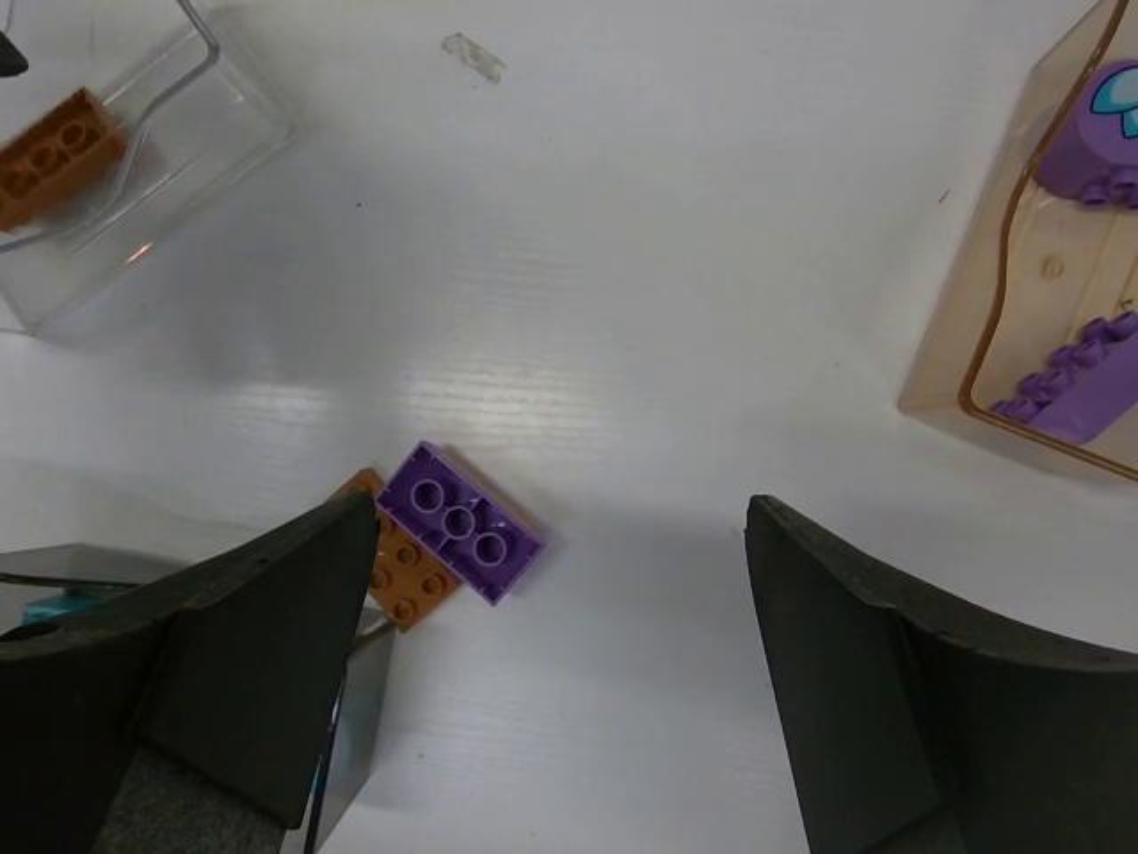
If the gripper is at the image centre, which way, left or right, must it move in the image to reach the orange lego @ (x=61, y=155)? Left
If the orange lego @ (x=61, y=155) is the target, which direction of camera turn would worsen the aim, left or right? Right
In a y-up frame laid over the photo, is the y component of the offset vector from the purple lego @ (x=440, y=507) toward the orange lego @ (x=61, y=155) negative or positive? Positive
